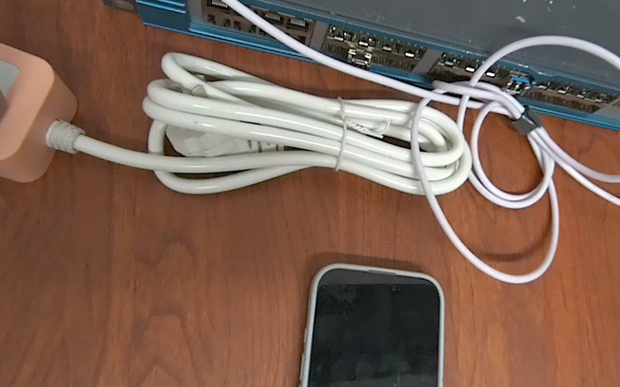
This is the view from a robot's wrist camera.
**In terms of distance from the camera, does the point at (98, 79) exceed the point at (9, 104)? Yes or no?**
Yes

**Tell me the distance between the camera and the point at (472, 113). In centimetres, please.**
28.6 centimetres

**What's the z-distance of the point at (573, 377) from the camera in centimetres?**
25.6 centimetres

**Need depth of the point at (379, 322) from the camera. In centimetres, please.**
23.6 centimetres

